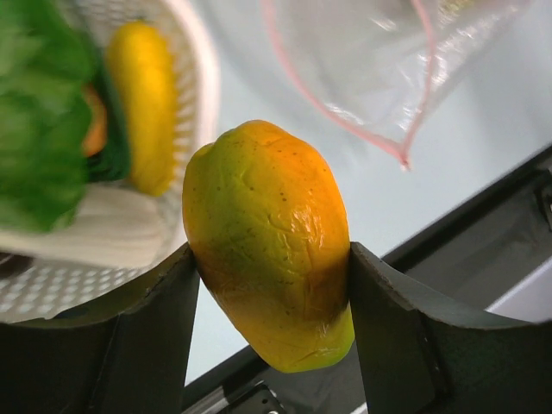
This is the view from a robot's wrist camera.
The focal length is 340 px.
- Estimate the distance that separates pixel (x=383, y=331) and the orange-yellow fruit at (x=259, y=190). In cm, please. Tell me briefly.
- Going straight from pixel (x=383, y=331) to the orange-yellow fruit at (x=259, y=190) covers 5.7 cm.
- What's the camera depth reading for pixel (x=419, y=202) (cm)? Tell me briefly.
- The camera sees pixel (x=419, y=202) at a depth of 38.8 cm.
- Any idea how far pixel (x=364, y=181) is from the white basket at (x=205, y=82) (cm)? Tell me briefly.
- A string stretched from pixel (x=364, y=181) to the white basket at (x=205, y=82) would measure 20.8 cm.
